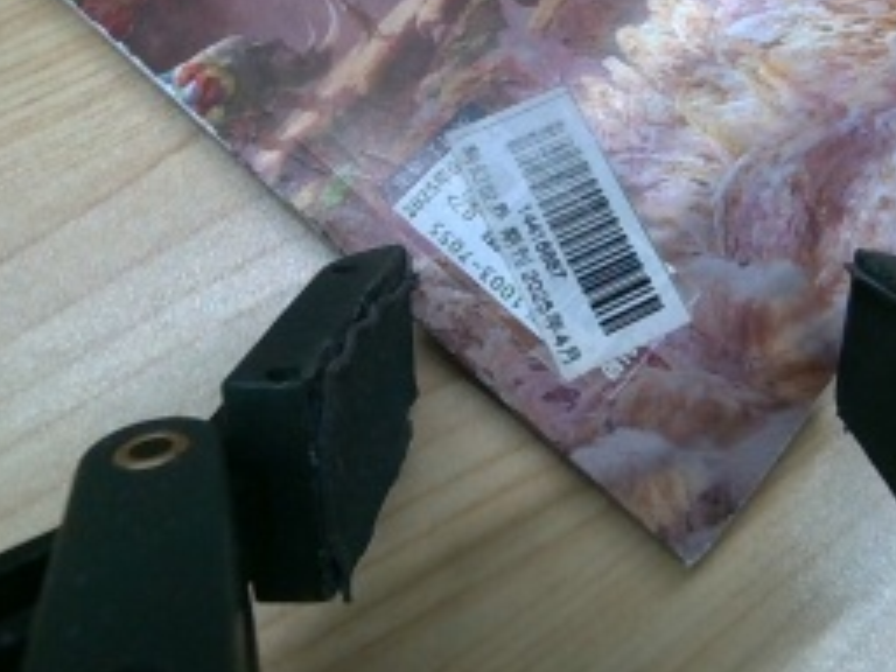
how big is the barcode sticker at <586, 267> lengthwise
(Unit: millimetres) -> Roughly 40 millimetres.
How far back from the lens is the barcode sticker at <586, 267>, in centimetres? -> Somewhere near 10.9 centimetres.
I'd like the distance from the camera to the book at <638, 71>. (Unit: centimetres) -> It's roughly 11.7 centimetres from the lens.
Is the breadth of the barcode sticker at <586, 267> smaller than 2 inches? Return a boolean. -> True
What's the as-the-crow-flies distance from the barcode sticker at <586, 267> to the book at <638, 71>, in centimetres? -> Around 3.3 centimetres, point to point.
